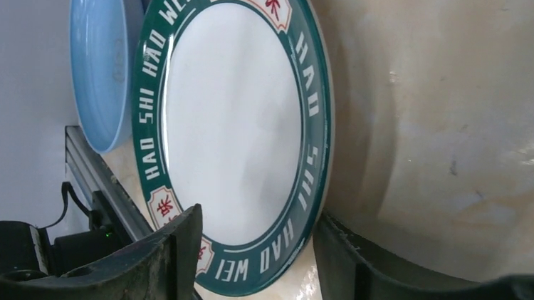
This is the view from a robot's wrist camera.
<question>If we only count the gripper's forward direction, how far is the blue plate @ (x=107, y=18) from the fingertips?
A. 26.4 cm
B. 11.1 cm
C. 7.2 cm
D. 17.1 cm</question>
<answer>A</answer>
<question>The blue plate @ (x=107, y=18) sideways from the fingers: how far?
A. left: 17.0 cm
B. right: 17.0 cm</question>
<answer>A</answer>
